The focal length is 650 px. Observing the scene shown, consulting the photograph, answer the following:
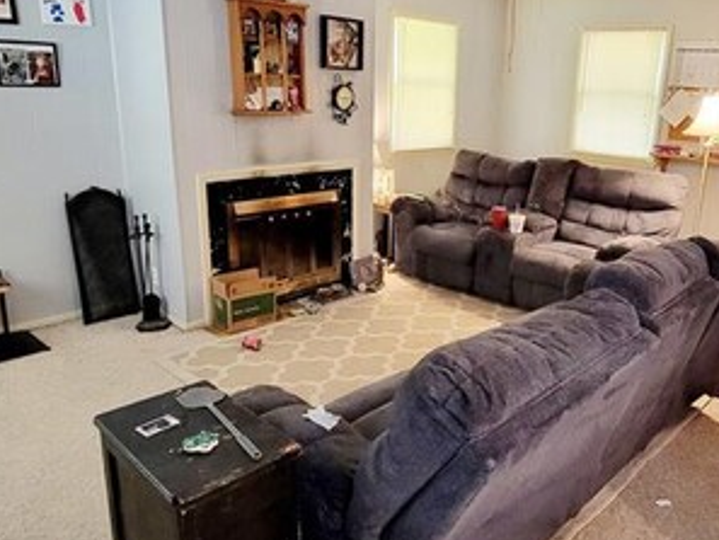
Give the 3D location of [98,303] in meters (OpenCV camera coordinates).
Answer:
(-1.55, 0.21, 4.22)

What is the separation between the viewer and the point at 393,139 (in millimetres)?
5795

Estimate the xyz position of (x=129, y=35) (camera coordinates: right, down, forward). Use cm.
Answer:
(-126, -132, 389)

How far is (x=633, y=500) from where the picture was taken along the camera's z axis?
2357 millimetres

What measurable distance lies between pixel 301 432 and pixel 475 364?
2.15ft

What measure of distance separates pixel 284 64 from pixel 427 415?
10.4ft

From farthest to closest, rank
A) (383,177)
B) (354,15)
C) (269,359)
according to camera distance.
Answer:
(383,177) → (354,15) → (269,359)

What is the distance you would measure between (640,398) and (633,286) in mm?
465

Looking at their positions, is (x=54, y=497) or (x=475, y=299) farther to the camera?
(x=475, y=299)

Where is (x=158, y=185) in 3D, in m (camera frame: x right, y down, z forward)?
(-1.14, -0.49, 4.00)

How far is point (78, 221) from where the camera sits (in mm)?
4108

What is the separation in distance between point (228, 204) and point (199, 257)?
36cm

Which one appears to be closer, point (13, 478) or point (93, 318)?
point (13, 478)

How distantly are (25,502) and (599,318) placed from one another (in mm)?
2118

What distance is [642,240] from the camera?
419cm

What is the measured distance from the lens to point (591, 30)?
228 inches

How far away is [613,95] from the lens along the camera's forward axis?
19.0ft

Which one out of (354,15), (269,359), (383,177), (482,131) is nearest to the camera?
(269,359)

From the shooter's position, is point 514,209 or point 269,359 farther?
point 514,209

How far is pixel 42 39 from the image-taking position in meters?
3.78

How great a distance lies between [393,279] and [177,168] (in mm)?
1882

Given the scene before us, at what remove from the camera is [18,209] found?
13.0 feet

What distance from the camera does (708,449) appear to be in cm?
267
